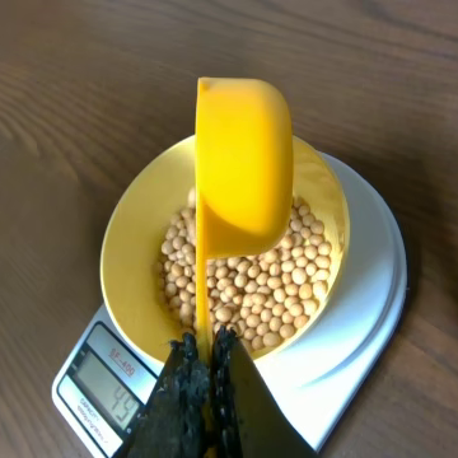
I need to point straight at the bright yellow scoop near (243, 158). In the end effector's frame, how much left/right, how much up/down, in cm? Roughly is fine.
Shift 1 centimetre to the right and 4 centimetres up.
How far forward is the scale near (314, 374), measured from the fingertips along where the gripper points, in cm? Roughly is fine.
7 centimetres ahead.
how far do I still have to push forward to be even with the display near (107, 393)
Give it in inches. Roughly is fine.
About 4 inches, forward only.
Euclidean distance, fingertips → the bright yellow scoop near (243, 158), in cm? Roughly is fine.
Roughly 6 centimetres.
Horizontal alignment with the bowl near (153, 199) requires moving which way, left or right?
For the bowl near (153, 199), it's left.
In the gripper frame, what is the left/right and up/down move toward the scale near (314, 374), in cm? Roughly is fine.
To center the scale near (314, 374) on the tool axis, the gripper moves 5 centimetres to the right and 7 centimetres down.
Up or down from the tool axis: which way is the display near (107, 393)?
In gripper coordinates, the vertical direction toward the display near (107, 393) is down.
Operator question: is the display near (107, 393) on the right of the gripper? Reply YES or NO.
NO
